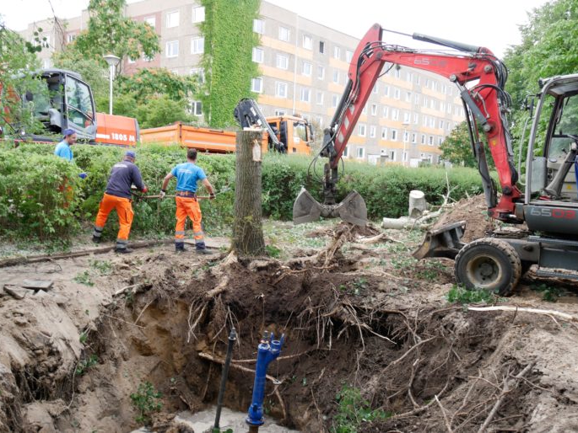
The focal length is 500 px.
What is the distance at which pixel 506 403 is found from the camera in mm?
4389

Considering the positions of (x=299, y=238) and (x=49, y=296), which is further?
(x=299, y=238)

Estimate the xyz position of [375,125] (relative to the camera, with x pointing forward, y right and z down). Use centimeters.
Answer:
(4788, 826, -862)

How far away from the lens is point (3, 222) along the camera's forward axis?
25.5ft

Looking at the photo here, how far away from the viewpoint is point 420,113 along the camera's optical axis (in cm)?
5452

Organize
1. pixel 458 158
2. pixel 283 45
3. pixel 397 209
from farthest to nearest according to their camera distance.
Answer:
pixel 458 158 > pixel 283 45 > pixel 397 209

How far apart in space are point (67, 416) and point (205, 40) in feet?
97.6

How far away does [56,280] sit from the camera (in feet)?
21.2

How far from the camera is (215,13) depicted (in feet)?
102

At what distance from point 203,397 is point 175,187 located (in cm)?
488

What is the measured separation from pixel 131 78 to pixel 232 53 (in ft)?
27.8

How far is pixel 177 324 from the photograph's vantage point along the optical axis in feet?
23.8

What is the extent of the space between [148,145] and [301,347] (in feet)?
22.7

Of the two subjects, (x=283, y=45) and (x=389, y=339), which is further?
(x=283, y=45)

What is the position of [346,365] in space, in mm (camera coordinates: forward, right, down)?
(6545, 746, 1936)

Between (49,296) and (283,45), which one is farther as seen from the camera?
(283,45)

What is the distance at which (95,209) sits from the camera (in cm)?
930

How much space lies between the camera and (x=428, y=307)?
622 cm

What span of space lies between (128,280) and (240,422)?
101 inches

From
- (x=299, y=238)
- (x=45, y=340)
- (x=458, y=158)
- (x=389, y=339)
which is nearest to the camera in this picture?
(x=45, y=340)

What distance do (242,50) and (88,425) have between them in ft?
99.4

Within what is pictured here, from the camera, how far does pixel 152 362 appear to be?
23.0 feet

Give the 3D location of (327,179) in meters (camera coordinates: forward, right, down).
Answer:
(9.47, 0.73, -0.71)
